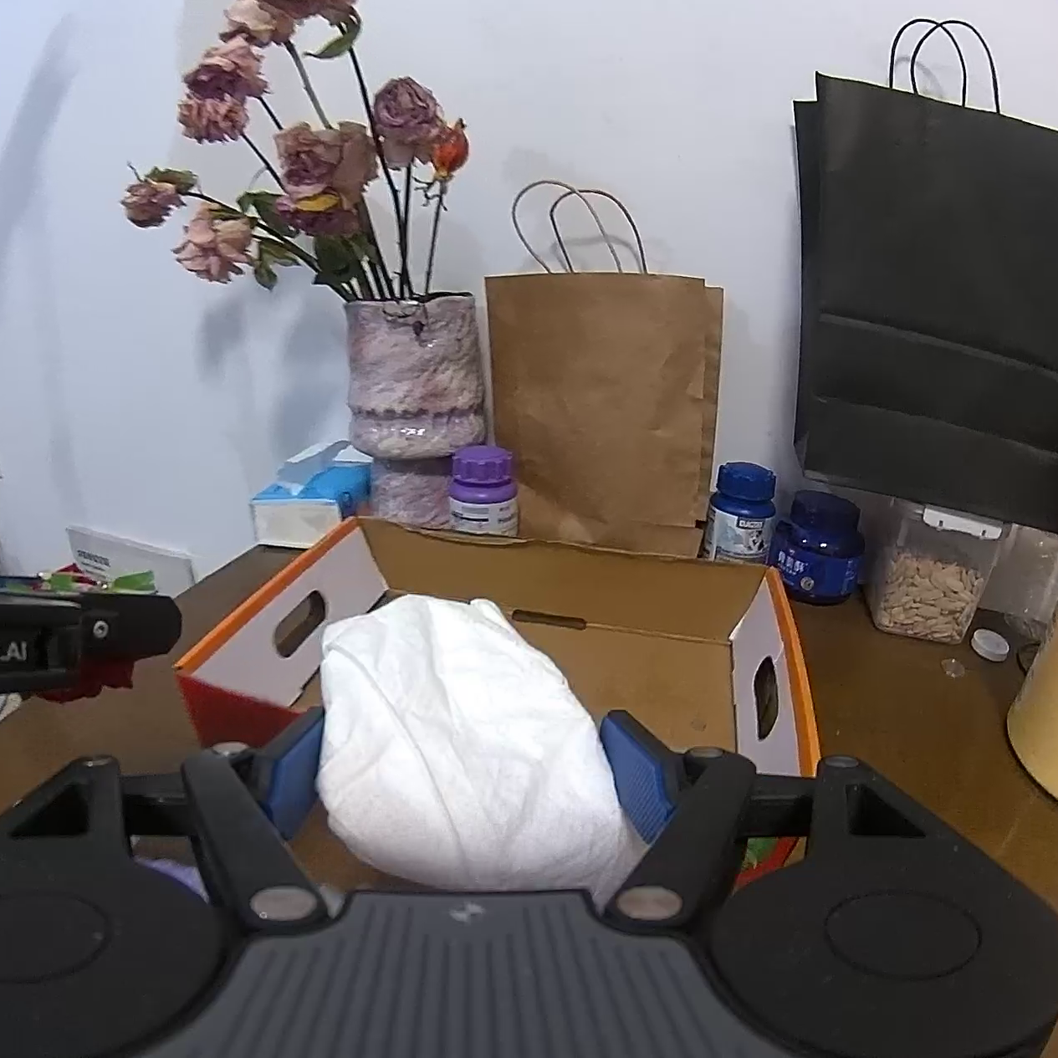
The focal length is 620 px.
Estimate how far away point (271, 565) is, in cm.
58.2
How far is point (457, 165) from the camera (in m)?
0.336
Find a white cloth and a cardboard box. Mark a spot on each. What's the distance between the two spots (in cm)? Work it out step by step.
White cloth: pixel (465, 773), depth ≈ 12.0 cm
Cardboard box: pixel (692, 648), depth ≈ 43.7 cm
Offset across the image ≈ 16.7 cm
Depth offset = 43.7 - 12.0 = 31.7 cm
Straight-line distance = √(offset across the image² + depth offset²) = √(16.7² + 31.7²) = 35.8 cm
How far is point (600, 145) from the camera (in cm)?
46.2
